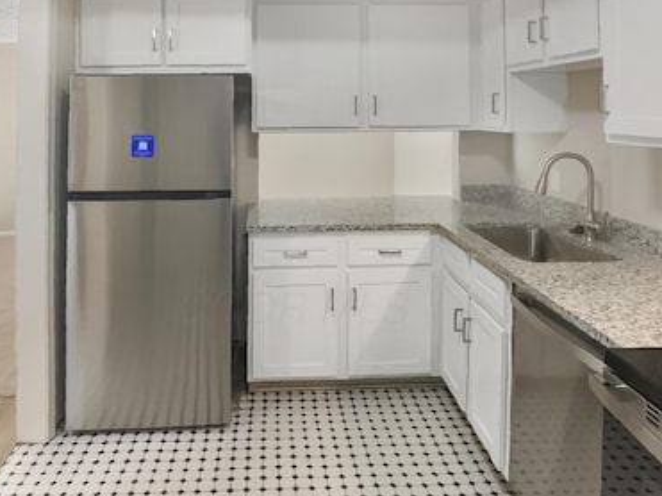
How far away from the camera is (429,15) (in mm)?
3992

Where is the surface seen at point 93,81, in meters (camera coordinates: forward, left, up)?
(3.12, 1.02, 0.71)

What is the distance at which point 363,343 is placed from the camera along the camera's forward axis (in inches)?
147

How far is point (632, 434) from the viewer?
1451 millimetres

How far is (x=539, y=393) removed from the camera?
7.09ft

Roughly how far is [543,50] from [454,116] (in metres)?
1.03

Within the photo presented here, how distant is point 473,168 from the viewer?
435cm

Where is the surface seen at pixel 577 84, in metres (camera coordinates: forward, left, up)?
(3.44, -1.12, 0.74)

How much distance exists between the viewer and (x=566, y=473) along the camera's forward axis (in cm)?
199

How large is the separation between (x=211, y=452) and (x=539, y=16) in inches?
89.8

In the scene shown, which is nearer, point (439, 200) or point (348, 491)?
point (348, 491)

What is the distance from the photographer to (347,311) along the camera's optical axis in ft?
12.2

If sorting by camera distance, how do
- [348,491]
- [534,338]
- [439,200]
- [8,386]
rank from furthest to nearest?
[439,200], [8,386], [348,491], [534,338]

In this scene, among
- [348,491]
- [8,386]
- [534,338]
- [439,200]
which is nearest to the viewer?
[534,338]

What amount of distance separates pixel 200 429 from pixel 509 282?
1632 millimetres

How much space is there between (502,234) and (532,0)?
1.01 m

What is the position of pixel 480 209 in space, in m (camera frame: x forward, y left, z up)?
(4.08, -0.83, 0.21)

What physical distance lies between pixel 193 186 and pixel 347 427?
51.7 inches

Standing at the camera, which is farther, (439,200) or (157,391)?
(439,200)

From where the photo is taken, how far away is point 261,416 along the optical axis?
3.48m

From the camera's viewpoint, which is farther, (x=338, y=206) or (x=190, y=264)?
(x=338, y=206)

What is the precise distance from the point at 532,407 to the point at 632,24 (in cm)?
120

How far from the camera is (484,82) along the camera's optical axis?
3.94m
